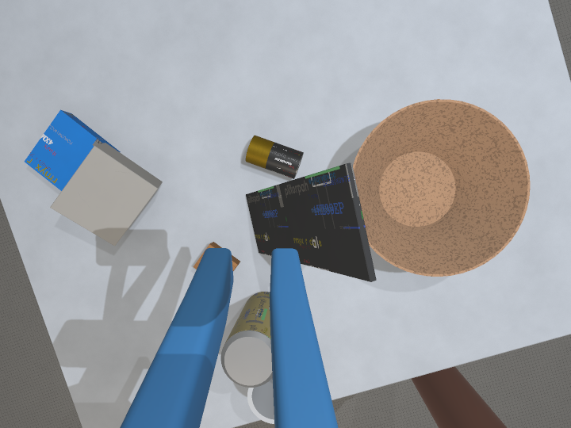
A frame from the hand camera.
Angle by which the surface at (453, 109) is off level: 60 deg
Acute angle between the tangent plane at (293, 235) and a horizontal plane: 66 deg
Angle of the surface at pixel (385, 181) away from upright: 89 deg
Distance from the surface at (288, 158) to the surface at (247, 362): 21.7 centimeters
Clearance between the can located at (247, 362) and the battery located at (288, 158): 14.3 centimeters
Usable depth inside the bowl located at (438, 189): 6.9 centimeters
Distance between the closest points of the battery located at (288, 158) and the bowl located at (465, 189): 6.8 centimeters
